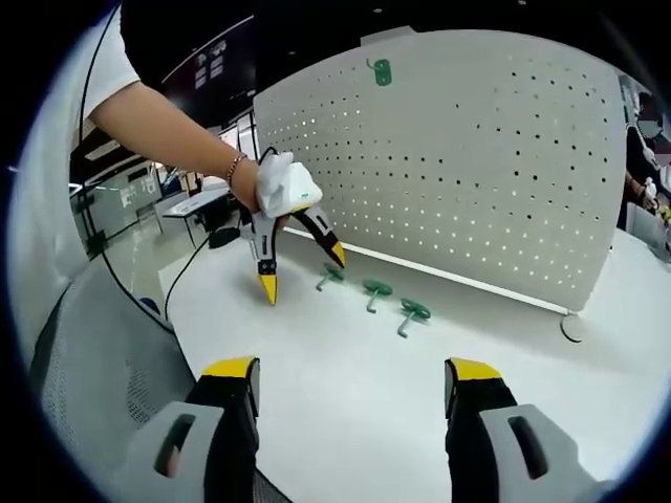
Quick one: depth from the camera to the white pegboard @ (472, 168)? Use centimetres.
23.4 centimetres
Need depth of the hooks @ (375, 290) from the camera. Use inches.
12.4 inches
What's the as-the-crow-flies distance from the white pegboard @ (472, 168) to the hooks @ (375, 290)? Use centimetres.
21.5 centimetres
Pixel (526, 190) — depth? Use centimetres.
19.7 centimetres
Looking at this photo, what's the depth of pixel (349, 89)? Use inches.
11.0 inches
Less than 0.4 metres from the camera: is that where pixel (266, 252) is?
yes
